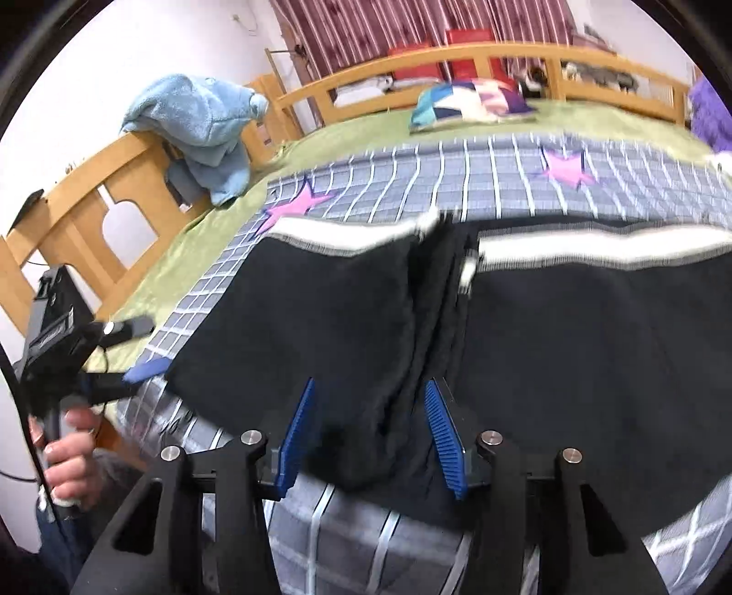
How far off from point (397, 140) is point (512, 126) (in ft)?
1.004

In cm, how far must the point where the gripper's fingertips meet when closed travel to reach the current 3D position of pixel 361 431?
4.5

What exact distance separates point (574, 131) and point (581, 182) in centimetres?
36.2

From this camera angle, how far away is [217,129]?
0.562 m

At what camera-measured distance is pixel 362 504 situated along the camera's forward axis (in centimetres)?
13.4

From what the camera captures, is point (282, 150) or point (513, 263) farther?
point (282, 150)

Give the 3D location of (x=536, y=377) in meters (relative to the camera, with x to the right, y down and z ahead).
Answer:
(0.102, 0.041, 0.150)

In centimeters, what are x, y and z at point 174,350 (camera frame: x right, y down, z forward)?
(-25.2, 4.9, 29.5)

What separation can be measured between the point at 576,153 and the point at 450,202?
26.0 cm

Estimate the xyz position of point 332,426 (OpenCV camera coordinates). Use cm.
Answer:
(-2.4, 7.2, 16.6)

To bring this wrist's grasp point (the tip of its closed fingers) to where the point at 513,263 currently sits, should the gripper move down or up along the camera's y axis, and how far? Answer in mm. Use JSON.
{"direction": "up", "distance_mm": 77}

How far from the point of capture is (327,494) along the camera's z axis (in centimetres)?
14.4

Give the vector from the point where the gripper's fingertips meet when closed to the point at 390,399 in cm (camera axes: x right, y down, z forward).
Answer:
(1.1, 1.7, 3.9)

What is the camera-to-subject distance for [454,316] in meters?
0.201

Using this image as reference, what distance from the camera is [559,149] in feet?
1.064

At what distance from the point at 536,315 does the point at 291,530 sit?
22.3cm

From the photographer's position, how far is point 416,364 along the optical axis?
0.179 metres

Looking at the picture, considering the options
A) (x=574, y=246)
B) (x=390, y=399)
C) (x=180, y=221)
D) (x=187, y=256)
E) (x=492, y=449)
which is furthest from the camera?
(x=180, y=221)

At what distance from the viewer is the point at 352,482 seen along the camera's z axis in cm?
14.2

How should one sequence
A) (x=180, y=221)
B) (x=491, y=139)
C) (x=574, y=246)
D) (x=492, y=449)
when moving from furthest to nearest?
(x=180, y=221), (x=491, y=139), (x=574, y=246), (x=492, y=449)

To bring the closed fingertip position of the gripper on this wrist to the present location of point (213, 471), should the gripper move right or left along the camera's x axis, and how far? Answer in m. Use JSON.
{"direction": "left", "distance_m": 0.047}

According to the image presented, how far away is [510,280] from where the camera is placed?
0.206m

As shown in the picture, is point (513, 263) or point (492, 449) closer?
point (492, 449)

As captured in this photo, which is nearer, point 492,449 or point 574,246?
point 492,449

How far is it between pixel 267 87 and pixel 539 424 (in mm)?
1389

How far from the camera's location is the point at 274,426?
83 mm

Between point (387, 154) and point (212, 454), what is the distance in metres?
0.511
